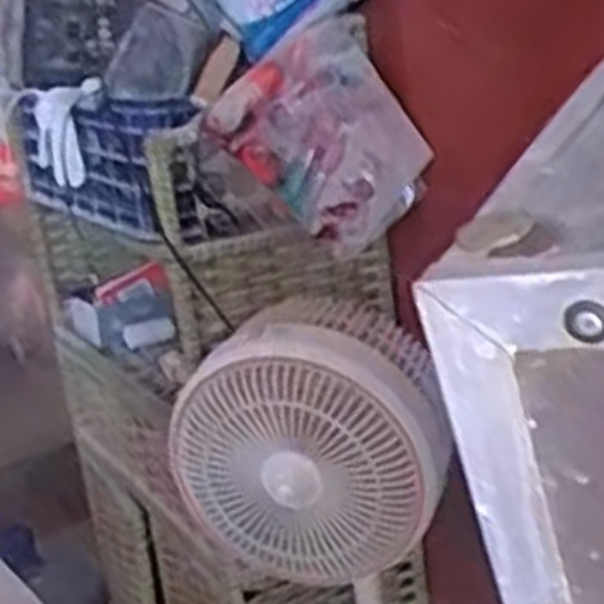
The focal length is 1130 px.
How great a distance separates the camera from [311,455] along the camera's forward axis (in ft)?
3.321

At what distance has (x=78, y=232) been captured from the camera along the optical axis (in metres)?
1.699

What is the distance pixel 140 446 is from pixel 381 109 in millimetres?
630

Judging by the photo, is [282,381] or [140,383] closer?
[282,381]

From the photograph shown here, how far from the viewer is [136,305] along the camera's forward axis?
1.675m

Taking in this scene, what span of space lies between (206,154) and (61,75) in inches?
13.45

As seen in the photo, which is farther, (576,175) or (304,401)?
(304,401)

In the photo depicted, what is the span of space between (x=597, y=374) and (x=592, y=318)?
0.021 meters

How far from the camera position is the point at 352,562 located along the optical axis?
1.052 metres

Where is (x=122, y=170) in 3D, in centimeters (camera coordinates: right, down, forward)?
(-21.3, -15.8, 137.5)

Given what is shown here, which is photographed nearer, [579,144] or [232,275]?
[579,144]

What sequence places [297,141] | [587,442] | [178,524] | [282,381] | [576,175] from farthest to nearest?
[178,524], [297,141], [282,381], [576,175], [587,442]

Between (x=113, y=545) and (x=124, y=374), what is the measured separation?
0.909 feet

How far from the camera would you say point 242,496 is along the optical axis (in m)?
1.059

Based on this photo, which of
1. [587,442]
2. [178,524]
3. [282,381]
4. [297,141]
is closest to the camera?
[587,442]

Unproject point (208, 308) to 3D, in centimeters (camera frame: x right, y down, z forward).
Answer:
(-10.4, 0.7, 128.9)

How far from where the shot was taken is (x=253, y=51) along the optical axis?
125.2 centimetres

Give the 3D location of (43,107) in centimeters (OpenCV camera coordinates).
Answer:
(-31.9, -24.1, 143.6)

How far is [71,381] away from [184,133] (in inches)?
25.34

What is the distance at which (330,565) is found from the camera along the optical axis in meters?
1.063

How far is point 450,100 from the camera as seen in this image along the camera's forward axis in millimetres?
1316

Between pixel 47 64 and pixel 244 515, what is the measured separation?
691mm

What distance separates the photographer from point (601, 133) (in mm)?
417
